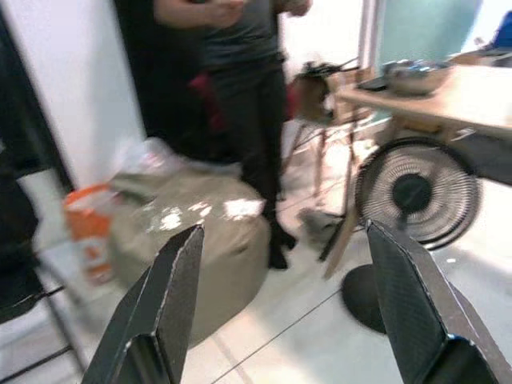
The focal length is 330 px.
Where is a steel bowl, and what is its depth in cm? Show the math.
Pixel: (411, 78)
Endpoints: (386, 78), (447, 78)
Size in the image = 447 - 386 = 61 px
Actual size ≈ 14.4 cm
Depth = focal length · actual size / size in the image = 330 · 14.4 / 61 = 77.9 cm
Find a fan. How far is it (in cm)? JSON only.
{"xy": [417, 186], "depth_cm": 84.2}
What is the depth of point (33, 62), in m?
1.025
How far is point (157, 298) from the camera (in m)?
0.074
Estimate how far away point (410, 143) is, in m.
0.855
